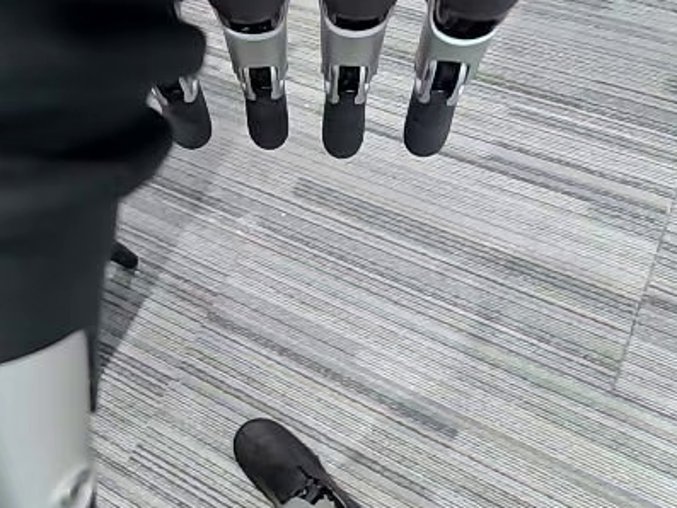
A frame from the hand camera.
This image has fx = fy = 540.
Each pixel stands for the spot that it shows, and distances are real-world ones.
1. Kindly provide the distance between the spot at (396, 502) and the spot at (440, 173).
390mm
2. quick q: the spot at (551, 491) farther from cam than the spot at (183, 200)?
No
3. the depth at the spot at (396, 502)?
558mm
